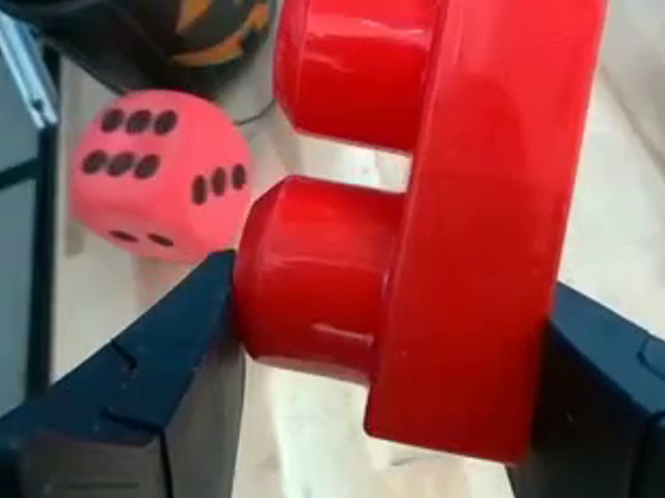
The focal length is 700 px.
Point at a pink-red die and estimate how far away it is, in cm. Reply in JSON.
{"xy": [161, 182], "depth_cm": 37.7}
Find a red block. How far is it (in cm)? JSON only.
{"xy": [435, 50], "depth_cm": 8.1}
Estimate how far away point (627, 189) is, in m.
0.36
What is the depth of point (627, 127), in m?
0.38
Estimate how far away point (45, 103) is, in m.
0.56
